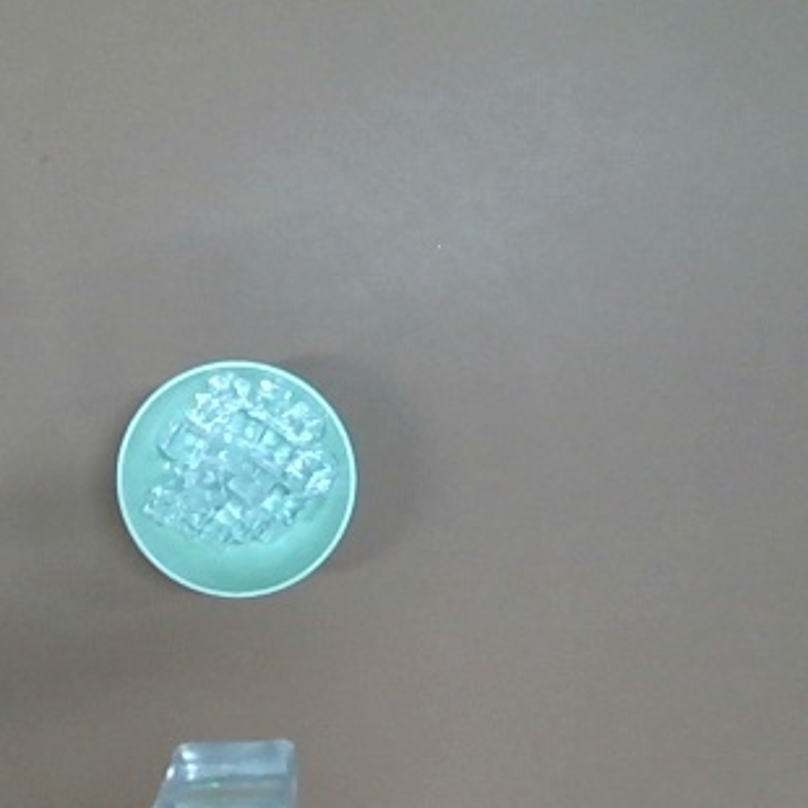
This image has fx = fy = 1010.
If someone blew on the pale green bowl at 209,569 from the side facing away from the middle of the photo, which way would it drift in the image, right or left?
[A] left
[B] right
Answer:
B
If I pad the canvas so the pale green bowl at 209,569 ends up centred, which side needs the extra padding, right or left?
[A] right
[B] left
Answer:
B
